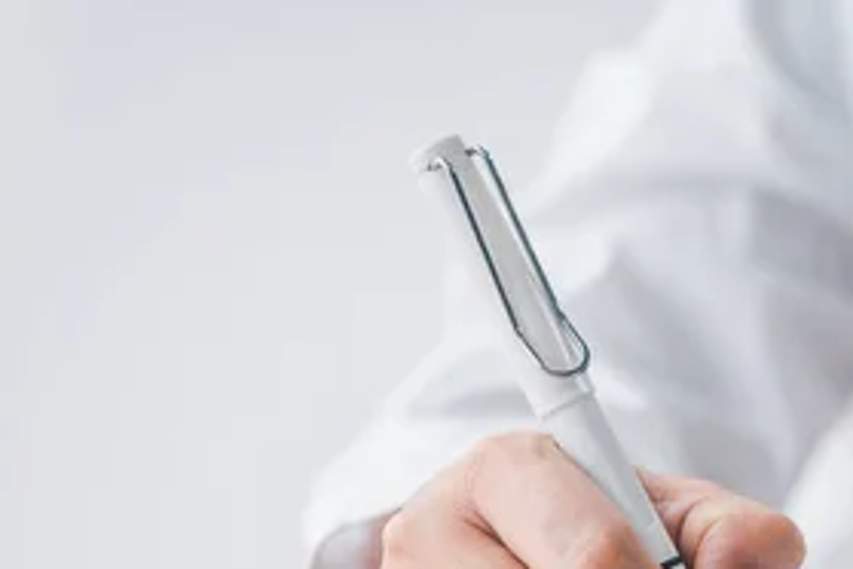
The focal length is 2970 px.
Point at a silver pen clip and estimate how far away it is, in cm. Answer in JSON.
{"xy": [530, 255], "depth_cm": 61.0}
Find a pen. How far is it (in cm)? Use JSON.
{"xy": [554, 368], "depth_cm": 61.6}
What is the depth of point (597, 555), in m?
0.60
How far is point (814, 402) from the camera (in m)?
0.91
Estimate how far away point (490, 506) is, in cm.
62.6
